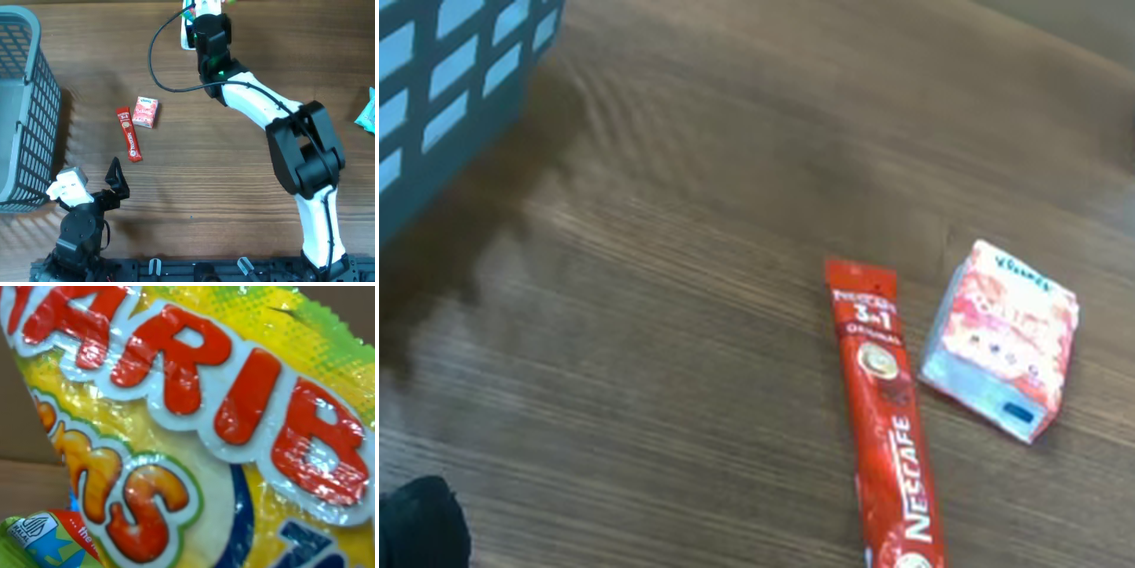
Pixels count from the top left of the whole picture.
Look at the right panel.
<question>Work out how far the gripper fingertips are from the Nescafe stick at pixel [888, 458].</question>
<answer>~17.3 centimeters.</answer>
